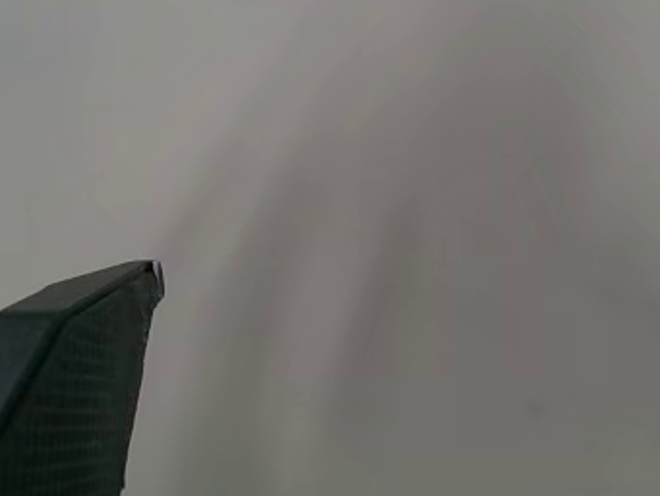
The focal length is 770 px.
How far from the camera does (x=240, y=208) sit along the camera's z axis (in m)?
0.19

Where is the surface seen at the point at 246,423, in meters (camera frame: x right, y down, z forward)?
(-0.016, 0.034, 0.153)

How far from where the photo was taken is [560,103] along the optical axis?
196 mm

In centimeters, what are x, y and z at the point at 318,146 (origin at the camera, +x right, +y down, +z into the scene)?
(-0.3, -2.6, 19.5)

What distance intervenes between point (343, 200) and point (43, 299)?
0.11 m

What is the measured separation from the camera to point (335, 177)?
0.19m

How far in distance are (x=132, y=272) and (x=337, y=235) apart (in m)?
0.09

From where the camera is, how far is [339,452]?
0.15 m

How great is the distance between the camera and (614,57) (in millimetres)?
205

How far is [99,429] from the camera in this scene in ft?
0.27

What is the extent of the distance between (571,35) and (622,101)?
0.096 feet

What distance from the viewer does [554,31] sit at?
8.40 inches

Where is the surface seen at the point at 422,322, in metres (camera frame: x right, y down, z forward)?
(0.020, 0.016, 0.162)

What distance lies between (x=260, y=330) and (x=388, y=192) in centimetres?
4.6

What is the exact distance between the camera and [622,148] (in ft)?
0.61

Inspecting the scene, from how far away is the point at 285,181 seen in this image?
19.0cm

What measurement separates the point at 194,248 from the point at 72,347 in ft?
0.34
